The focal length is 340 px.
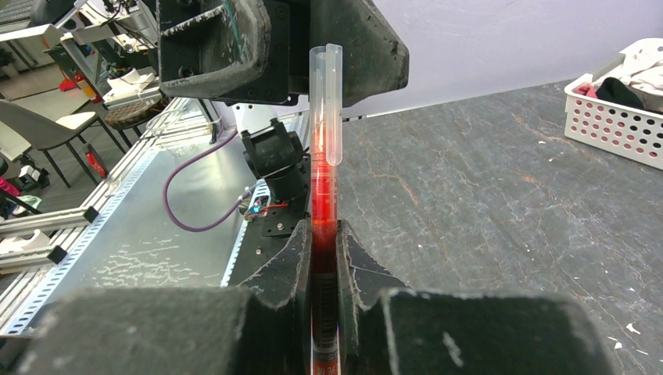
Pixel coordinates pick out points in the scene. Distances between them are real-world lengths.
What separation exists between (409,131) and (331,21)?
552 millimetres

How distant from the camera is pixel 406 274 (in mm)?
439

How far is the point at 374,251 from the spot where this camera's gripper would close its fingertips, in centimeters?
34.3

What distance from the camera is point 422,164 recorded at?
0.591 meters

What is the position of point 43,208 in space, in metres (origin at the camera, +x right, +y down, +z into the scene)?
(-2.178, 0.149, 2.545)

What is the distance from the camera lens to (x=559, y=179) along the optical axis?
0.487m

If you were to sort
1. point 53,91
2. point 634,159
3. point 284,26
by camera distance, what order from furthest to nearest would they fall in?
point 53,91
point 634,159
point 284,26

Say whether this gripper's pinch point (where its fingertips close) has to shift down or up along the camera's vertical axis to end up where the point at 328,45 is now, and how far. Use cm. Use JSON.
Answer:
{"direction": "up", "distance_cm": 7.0}

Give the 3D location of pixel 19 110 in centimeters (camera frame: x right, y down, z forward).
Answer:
(-201.2, -50.6, 217.1)

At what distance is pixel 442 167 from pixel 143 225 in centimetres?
57.8

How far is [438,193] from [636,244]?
24.0cm

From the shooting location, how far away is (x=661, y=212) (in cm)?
41.1

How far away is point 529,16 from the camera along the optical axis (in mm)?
665

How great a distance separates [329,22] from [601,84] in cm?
50.3

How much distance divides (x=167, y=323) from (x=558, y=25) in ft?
2.846

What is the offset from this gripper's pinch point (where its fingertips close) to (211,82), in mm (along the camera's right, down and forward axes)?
(-44, -58, -20)

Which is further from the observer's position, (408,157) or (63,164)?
(63,164)

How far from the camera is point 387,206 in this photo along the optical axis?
53.6 cm

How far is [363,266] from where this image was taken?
0.093 metres

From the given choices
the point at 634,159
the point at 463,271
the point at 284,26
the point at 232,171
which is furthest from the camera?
the point at 232,171

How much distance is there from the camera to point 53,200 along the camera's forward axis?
8.553 ft

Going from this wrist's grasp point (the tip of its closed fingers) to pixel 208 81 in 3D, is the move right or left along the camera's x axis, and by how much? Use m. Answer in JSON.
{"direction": "left", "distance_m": 0.046}

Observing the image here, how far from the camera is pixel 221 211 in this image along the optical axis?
63.5 cm

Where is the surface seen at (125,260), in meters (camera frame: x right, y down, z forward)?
(-0.365, 0.129, 0.600)

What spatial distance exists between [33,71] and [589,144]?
22.114 feet

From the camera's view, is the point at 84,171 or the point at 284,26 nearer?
the point at 284,26

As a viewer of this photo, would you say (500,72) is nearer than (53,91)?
Yes
